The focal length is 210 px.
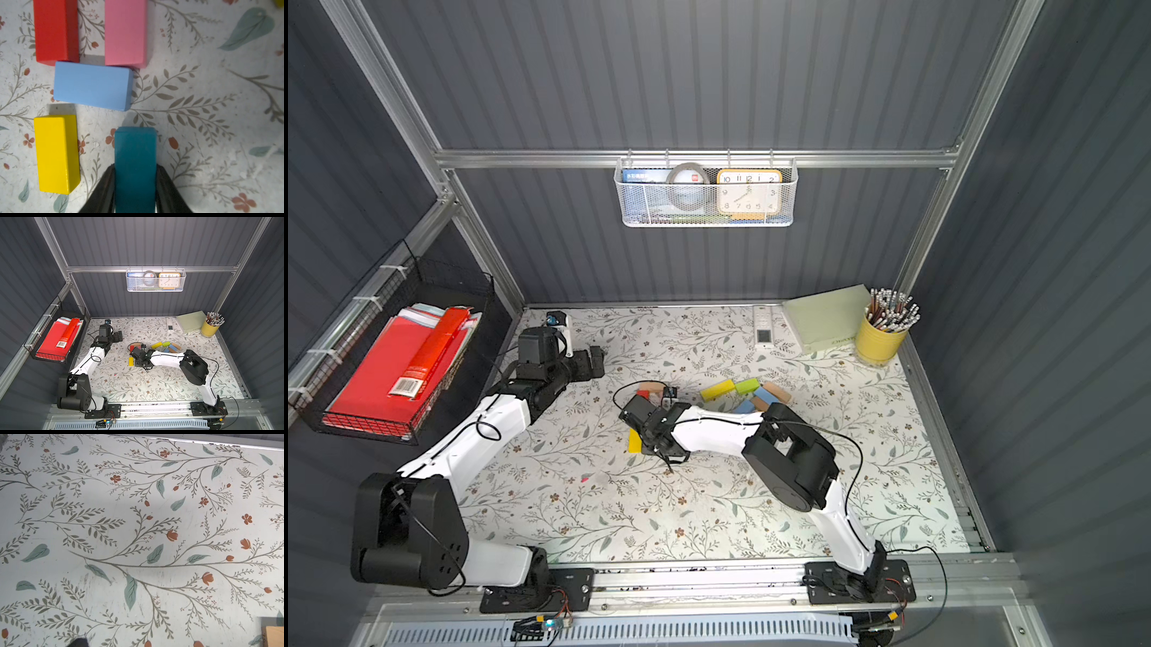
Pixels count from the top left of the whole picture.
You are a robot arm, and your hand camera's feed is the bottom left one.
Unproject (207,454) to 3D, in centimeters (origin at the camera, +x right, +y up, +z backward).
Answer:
(11.5, 14.2, -35.7)

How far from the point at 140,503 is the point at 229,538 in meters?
0.140

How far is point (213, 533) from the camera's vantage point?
29.8cm

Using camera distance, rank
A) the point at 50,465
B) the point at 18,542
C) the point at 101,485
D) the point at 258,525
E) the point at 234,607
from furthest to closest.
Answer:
the point at 50,465, the point at 101,485, the point at 18,542, the point at 258,525, the point at 234,607

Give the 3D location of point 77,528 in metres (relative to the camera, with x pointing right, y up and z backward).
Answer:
(-0.084, 0.017, -0.324)

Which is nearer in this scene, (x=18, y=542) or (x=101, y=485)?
(x=18, y=542)

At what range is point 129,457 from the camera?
368mm

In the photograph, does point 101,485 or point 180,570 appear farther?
point 101,485

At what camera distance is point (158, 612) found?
267 millimetres

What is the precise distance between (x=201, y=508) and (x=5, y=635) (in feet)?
0.901

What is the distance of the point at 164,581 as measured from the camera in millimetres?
280

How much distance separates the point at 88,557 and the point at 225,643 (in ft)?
0.649

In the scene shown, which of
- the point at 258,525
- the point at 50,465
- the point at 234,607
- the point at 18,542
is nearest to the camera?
the point at 234,607

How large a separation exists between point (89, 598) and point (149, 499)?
0.151 metres

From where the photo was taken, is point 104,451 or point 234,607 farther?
point 104,451

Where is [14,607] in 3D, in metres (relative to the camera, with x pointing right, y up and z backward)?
(-0.140, -0.071, -0.291)

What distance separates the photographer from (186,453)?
362 millimetres

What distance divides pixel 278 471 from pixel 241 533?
0.471 ft

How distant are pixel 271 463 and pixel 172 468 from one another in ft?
0.579

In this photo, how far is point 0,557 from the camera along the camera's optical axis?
12.53 inches

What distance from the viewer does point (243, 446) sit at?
359 mm

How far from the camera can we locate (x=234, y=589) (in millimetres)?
264

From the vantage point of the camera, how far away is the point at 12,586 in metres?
0.302
